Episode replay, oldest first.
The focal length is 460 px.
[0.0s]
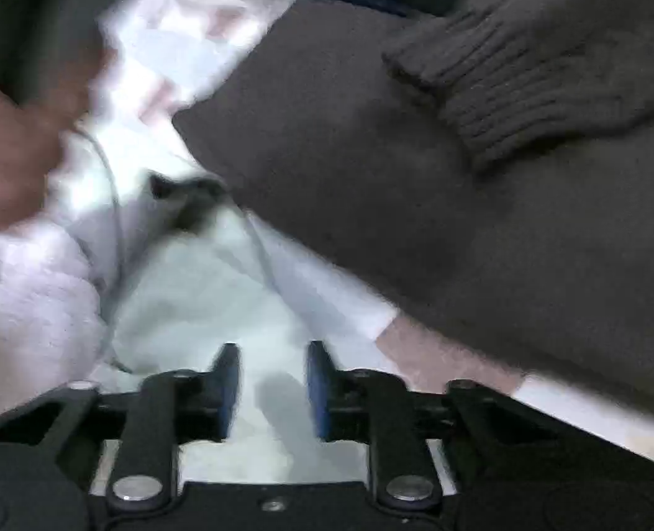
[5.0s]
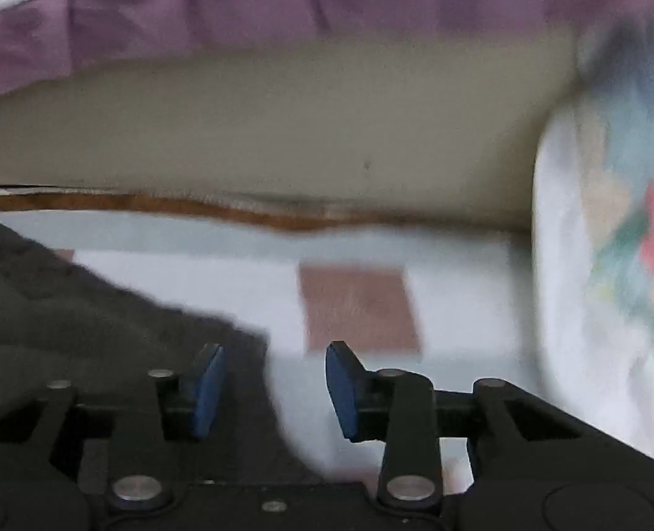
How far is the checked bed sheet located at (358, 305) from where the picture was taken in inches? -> 9.8 inches
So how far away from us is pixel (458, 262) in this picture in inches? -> 11.5 inches
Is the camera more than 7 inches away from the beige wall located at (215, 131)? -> Yes
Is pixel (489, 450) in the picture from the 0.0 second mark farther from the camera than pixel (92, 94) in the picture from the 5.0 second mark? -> No
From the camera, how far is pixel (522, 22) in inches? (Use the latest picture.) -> 8.9 inches
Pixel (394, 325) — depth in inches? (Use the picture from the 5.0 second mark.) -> 9.6 inches
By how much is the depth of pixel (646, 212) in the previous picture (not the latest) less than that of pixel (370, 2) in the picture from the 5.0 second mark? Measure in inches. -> 1.7 inches
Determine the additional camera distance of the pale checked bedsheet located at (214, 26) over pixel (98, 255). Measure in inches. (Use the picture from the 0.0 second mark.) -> 4.2 inches
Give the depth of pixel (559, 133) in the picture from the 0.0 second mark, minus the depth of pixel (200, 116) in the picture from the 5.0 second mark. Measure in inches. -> -2.6 inches
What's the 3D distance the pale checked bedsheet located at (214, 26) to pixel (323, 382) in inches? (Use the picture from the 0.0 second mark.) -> 17.4 inches
